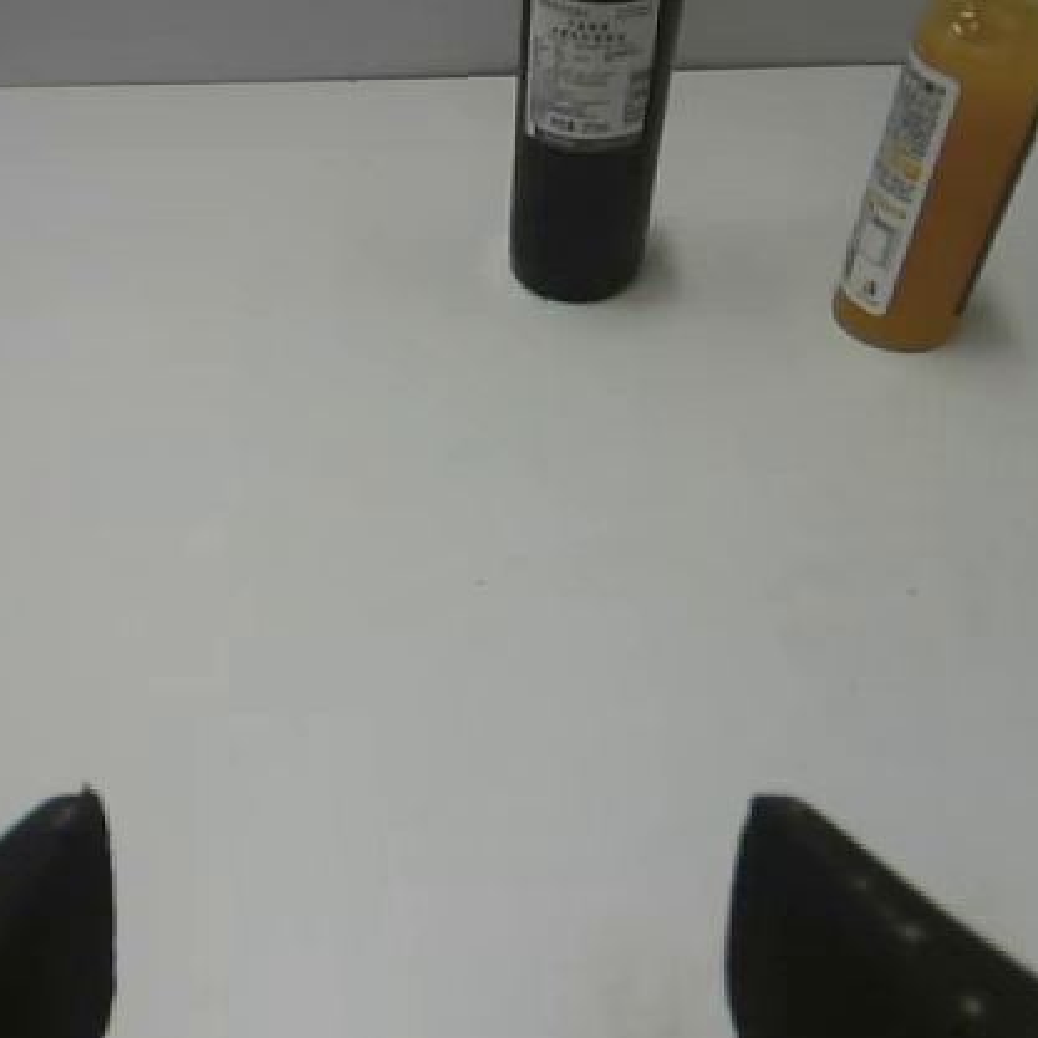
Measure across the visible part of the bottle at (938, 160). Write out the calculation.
Actual size ≈ 4.6 cm
Opposite edges: (885, 138), (1011, 191)
Size in pixels = sqrt((1011 - 885)^2 + (191 - 138)^2) = 137 px
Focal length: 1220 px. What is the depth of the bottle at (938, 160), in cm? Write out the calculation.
Distance from the camera = focal length * actual size / size in pixels = 1220 * 4.6 / 137 = 41.0 cm
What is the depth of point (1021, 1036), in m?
0.076
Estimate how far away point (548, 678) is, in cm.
38.1
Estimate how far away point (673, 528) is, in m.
0.421
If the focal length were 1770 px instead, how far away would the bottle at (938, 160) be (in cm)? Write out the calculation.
Distance from the camera = focal length * actual size / size in pixels = 1770 * 4.6 / 137 = 59.4 cm
